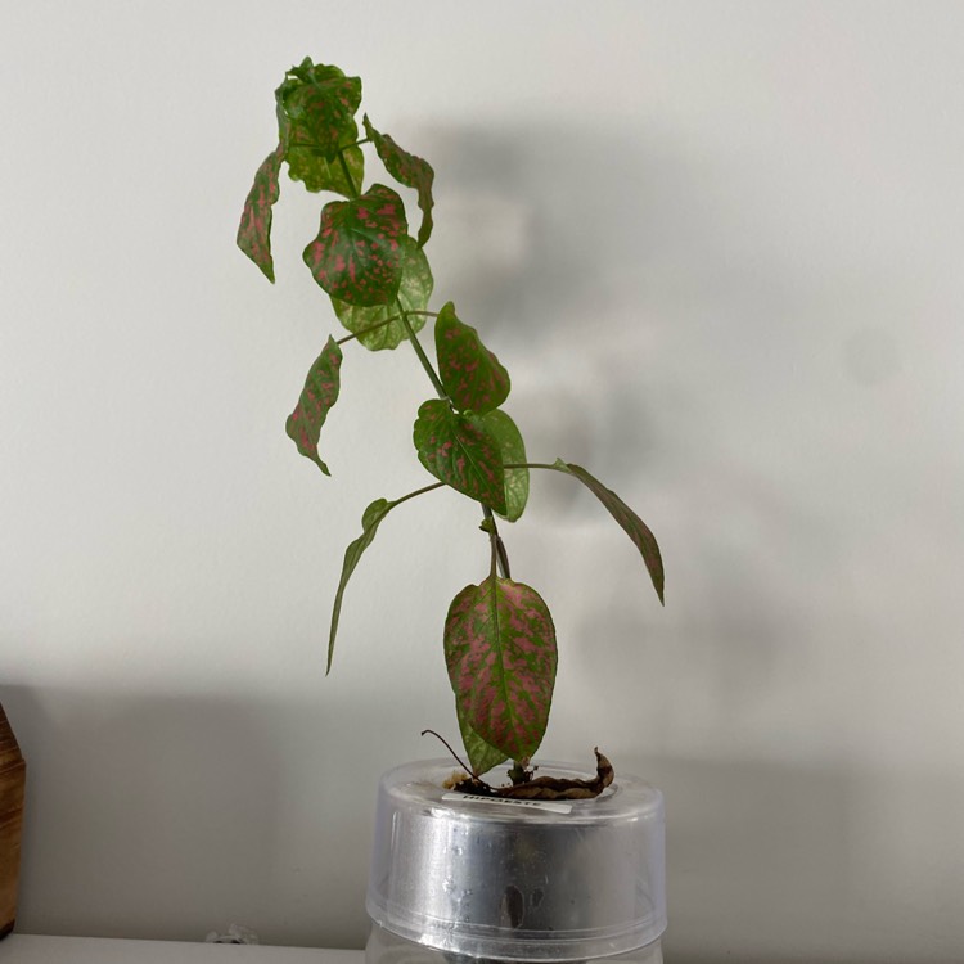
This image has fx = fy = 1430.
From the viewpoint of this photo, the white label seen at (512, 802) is 17 in away.
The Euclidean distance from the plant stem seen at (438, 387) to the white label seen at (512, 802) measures 5 in.
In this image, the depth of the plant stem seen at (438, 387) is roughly 18 in.
